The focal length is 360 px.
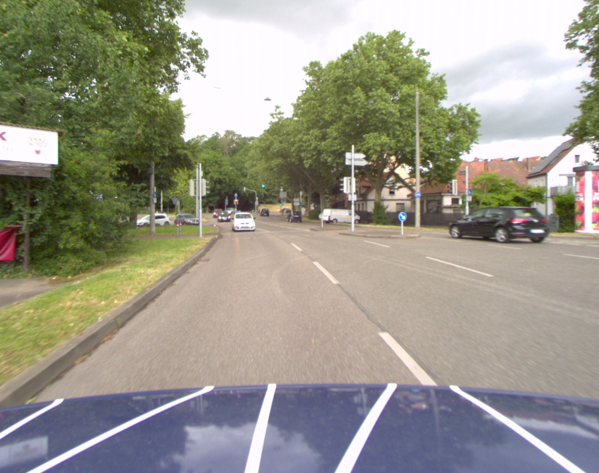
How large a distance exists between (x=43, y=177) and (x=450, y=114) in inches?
1384

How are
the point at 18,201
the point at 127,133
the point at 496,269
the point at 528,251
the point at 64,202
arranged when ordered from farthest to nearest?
the point at 528,251 > the point at 127,133 > the point at 496,269 > the point at 64,202 > the point at 18,201

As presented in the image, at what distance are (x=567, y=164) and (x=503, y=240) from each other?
4084 centimetres

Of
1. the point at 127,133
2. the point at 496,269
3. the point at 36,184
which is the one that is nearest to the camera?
the point at 36,184

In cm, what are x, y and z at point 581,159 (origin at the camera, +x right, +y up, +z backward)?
(3395, 954, -4527)

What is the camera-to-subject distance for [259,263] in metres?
10.8

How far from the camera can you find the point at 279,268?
387 inches

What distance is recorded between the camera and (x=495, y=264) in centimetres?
992

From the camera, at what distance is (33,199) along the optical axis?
6.45m

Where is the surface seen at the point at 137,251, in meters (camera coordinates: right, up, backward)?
(-6.18, -0.57, -13.13)

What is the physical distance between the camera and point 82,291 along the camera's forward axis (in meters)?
6.57

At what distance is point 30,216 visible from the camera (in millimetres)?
6485

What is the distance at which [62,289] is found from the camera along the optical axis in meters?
6.89

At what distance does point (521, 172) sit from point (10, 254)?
68080 millimetres

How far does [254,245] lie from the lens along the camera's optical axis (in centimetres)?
1641

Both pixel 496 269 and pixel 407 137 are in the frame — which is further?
pixel 407 137

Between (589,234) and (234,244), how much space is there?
57.1 ft

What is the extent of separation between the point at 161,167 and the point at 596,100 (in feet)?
103

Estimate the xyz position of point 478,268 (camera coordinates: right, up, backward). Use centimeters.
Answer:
(437, -75, -922)

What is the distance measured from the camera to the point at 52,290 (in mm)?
6711

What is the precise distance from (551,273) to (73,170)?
11.0 meters

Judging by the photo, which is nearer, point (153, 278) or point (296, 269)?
point (153, 278)

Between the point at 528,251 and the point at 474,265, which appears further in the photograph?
the point at 528,251
